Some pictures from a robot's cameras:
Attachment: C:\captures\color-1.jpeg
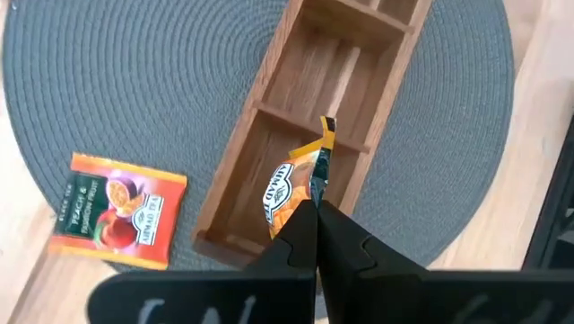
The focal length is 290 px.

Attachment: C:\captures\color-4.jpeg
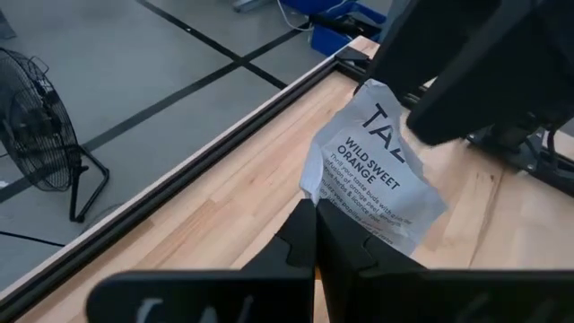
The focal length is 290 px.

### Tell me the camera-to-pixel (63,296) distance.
around 0.328 m

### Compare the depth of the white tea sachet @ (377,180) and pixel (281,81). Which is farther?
pixel (281,81)

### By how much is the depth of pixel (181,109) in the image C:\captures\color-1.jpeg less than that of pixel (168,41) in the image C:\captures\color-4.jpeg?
1.918 m

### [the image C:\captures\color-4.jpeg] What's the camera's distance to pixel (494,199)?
around 0.484 m

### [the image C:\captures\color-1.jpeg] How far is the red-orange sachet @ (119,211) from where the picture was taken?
around 0.193 m

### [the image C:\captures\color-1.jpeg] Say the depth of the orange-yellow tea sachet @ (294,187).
around 0.126 m

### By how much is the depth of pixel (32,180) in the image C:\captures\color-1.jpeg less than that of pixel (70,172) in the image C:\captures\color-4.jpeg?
0.841 m

